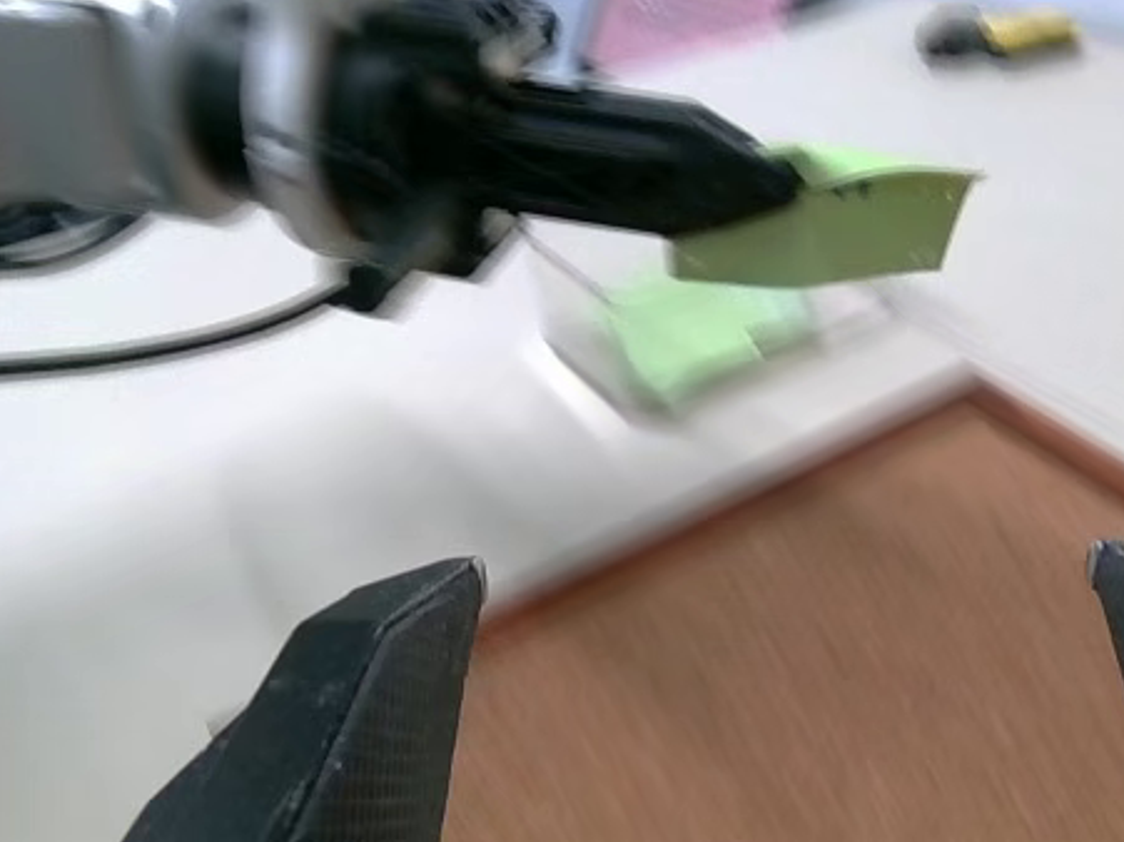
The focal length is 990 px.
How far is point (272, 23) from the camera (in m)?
0.20
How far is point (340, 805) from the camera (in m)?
0.07
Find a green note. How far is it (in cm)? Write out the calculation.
Position in the image: (871, 217)
Opposite edges: (819, 284), (827, 147)
Size in the image = √((827 − 819)² + (284 − 147)²) = 137 px
Real size ≈ 3.0 cm
Depth = focal length × real size ÷ size in the image = 990 × 3.0 ÷ 137 = 21.7 cm
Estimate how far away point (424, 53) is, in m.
0.21
